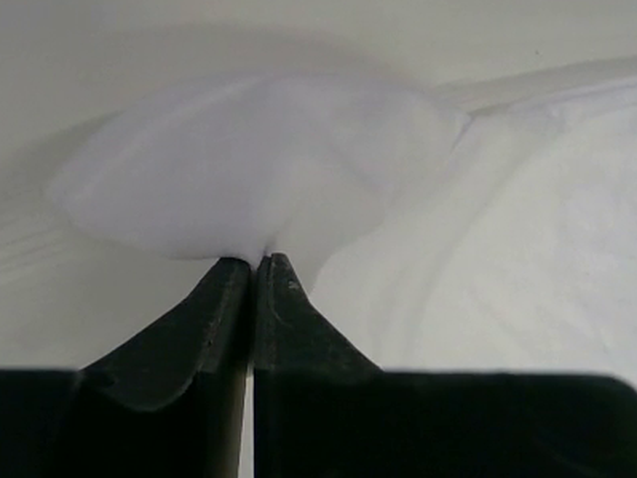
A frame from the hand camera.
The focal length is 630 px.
Depth difference? the spot at <540, 296> vs. the spot at <150, 307>. (Unit: mm) -> The gap is 64 mm.
Depth difference? the spot at <628, 326> vs. the spot at <280, 85>. (Unit: mm) -> The gap is 67 mm.
Depth difference? the spot at <304, 88> vs. the spot at <74, 381>. (Unit: mm) -> The gap is 211 mm.
Estimate how far from the lens the white cloth at <251, 160> is. (Unit: mm) -> The white cloth at <251, 160> sits about 236 mm away.
I'd like the distance from the camera to the spot at <286, 207>. (Unit: mm) -> Depth: 242 mm.
Checking: how far is the spot at <286, 207> from the white cloth at <251, 160>? (Unit: mm) -> ~22 mm
